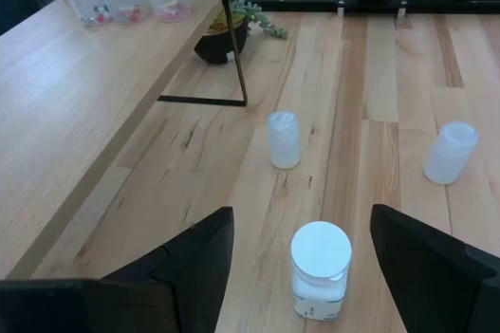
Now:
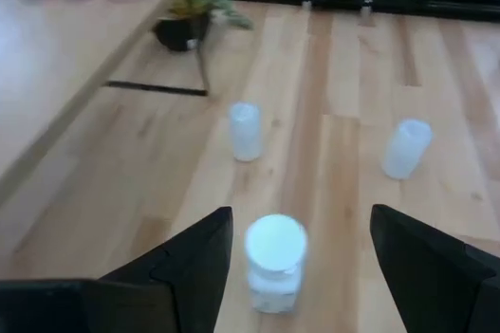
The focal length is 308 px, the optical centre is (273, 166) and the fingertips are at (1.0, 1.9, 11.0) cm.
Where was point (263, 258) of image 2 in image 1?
[306, 264]
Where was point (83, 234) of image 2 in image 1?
[137, 241]
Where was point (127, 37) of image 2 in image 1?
[175, 56]
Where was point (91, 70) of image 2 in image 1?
[143, 90]
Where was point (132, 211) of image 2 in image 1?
[179, 219]
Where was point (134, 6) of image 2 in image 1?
[180, 26]
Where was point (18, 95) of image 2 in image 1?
[82, 117]
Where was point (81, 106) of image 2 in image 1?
[136, 123]
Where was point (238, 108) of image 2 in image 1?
[276, 117]
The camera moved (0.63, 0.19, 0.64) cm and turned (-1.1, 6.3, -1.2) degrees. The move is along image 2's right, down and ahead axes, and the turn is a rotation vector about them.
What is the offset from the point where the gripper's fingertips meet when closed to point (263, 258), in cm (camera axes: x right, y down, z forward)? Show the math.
Match in image 1: (306, 264)
Lens distortion: small
With the camera's turn undone = (306, 264) rotated by (1.1, -6.3, 1.2) degrees = (270, 257)
Parallax in x = 270 - 263 = 7 px, too small to triangulate
Estimated depth: about 19.0 cm
Right of the camera = (x - centre x) * depth / focal length = (263 - 273) * 19.0 / 308 = -0.6 cm
Down from the camera = (y - centre y) * depth / focal length = (258 - 166) * 19.0 / 308 = 5.7 cm
From the fingertips = (right, down, depth) - fingertips = (-0.6, 5.7, 19.0) - (1.0, 1.9, 11.0) = (-1.6, 3.8, 8.0) cm
Between the fingers? no
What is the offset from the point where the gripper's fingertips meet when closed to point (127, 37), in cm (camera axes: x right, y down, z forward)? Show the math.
Match in image 1: (175, 56)
Lens distortion: small, but the point shifts too little to triangulate reliably
Estimated depth: about 23.0 cm
Right of the camera = (x - centre x) * depth / focal length = (127 - 273) * 23.0 / 308 = -10.9 cm
Down from the camera = (y - centre y) * depth / focal length = (37 - 166) * 23.0 / 308 = -9.6 cm
From the fingertips = (right, down, depth) - fingertips = (-10.9, -9.6, 23.0) - (1.0, 1.9, 11.0) = (-11.9, -11.5, 12.0) cm
Between the fingers? no
